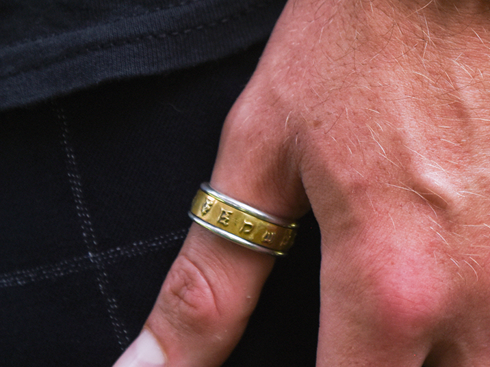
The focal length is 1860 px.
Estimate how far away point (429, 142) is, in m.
0.381
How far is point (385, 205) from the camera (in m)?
0.379
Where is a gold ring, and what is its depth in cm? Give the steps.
Position in the image: (241, 221)
Edge pixels: (194, 201), (293, 243)
Apparent span = sqrt((293 - 194)**2 + (243 - 201)**2) = 108 px
True span ~ 2.3 cm
Distance from the camera = focal length * true span / apparent span = 1860 * 2.3 / 108 = 39.6 cm
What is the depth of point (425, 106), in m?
0.384
